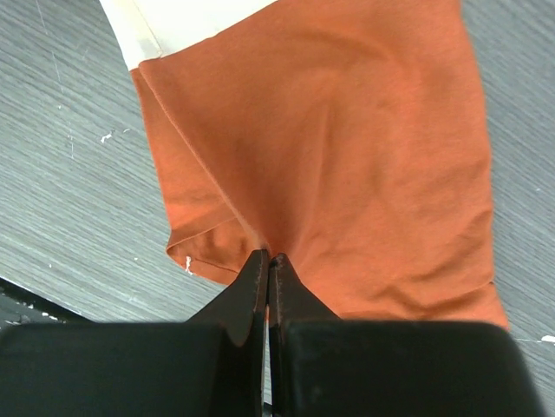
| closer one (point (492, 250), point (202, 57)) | point (202, 57) |
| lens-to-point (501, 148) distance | 19.7 centimeters |
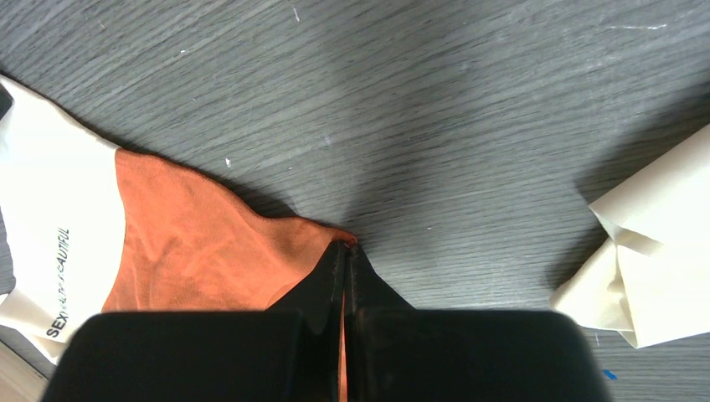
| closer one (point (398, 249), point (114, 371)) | point (114, 371) |
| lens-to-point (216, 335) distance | 3.3 centimeters |
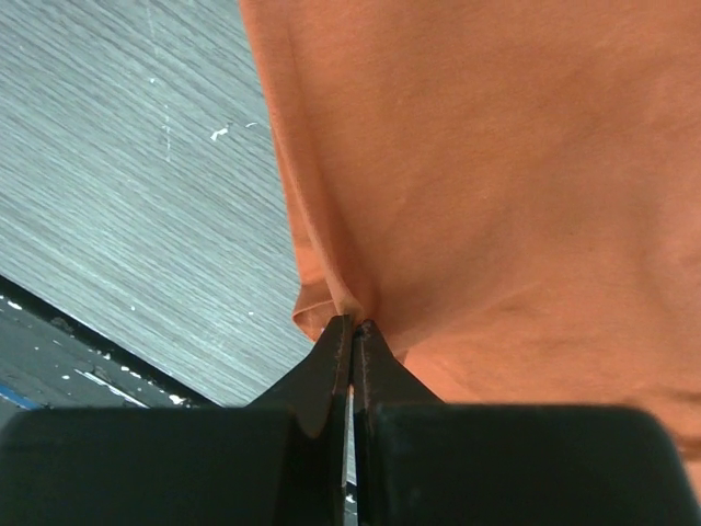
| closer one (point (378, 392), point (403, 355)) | point (378, 392) |
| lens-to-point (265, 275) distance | 18.3 centimeters |
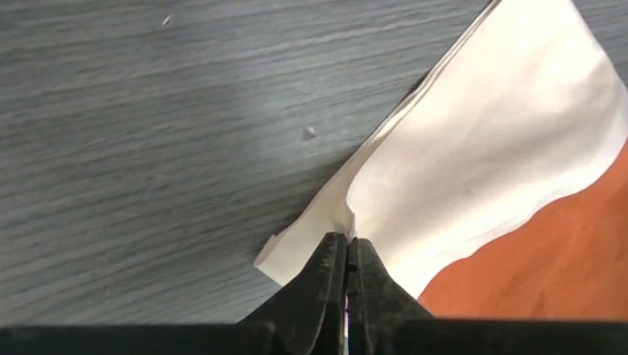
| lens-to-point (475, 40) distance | 17.9 centimeters |
